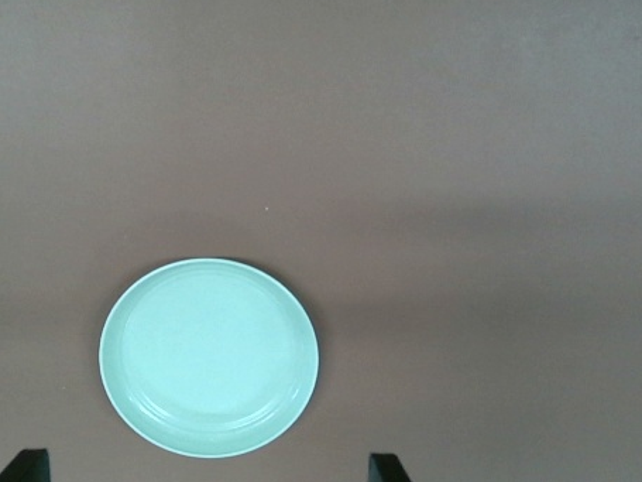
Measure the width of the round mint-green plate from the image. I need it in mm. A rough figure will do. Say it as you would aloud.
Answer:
One hundred ninety-nine millimetres
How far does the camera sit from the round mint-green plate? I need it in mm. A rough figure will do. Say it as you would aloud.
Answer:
Five hundred fourteen millimetres
